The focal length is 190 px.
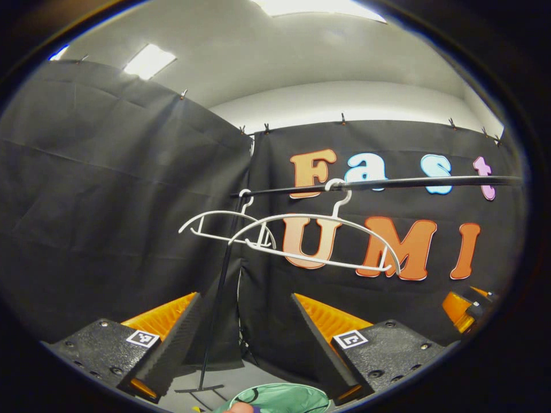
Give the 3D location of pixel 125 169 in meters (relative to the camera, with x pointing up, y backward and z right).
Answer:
(0.184, -0.564, -0.618)

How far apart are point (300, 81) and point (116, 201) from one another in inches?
97.82

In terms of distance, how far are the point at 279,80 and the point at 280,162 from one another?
1.748 m

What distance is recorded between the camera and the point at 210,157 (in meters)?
0.981

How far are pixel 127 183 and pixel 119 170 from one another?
7.6cm

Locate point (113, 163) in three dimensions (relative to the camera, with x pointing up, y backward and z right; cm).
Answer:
(20.9, -51.2, -65.2)

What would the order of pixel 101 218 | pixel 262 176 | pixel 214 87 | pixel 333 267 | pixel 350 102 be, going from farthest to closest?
pixel 214 87
pixel 350 102
pixel 262 176
pixel 333 267
pixel 101 218

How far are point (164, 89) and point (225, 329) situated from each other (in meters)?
1.751

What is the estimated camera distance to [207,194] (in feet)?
3.082

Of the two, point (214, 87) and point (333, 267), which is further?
point (214, 87)

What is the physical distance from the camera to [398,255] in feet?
1.998

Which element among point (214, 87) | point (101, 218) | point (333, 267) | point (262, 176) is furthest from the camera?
point (214, 87)

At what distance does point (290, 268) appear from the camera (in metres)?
0.898

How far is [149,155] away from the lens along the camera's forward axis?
0.666 metres

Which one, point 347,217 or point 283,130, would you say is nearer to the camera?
point 347,217

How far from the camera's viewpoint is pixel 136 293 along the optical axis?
52.2cm

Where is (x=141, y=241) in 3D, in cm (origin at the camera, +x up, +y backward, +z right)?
(-16.6, -60.4, -55.3)

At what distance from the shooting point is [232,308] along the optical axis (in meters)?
0.989

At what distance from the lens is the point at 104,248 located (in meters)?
0.453

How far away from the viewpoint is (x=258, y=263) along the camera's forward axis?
1.042m

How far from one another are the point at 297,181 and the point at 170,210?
0.691 m

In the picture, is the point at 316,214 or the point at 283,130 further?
the point at 283,130

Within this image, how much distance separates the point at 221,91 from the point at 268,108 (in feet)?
2.845
